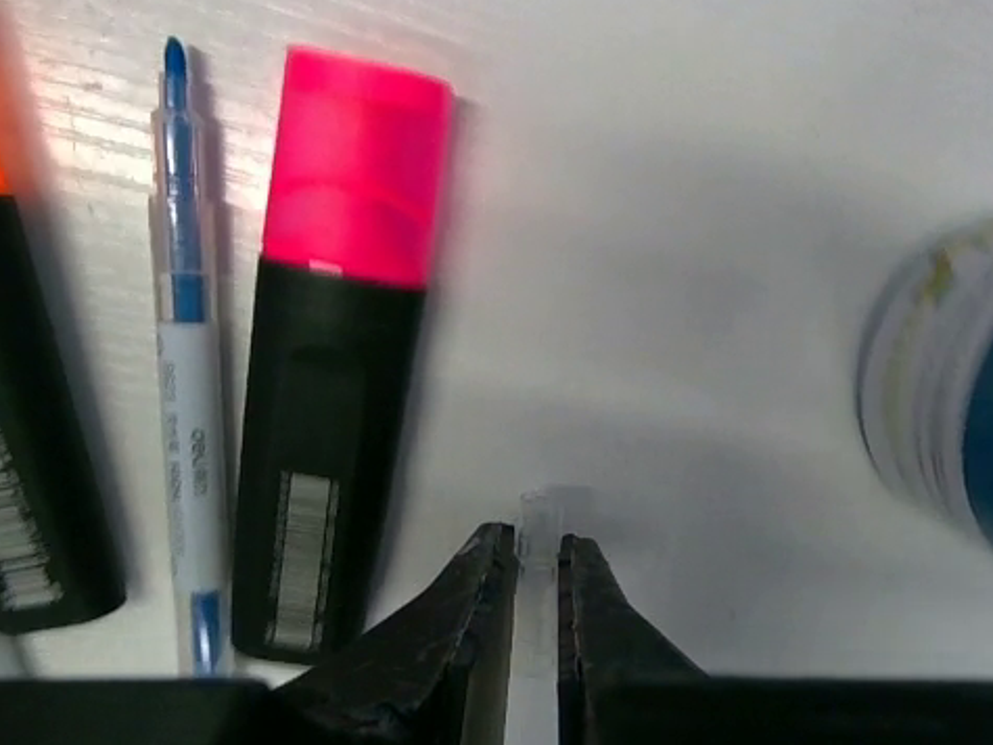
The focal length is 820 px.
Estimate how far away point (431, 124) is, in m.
0.129
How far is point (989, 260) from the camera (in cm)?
13.0
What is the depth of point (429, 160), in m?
0.131
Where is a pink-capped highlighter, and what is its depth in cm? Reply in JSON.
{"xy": [362, 137], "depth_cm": 12.5}
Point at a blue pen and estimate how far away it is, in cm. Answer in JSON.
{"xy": [180, 206], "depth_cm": 13.4}
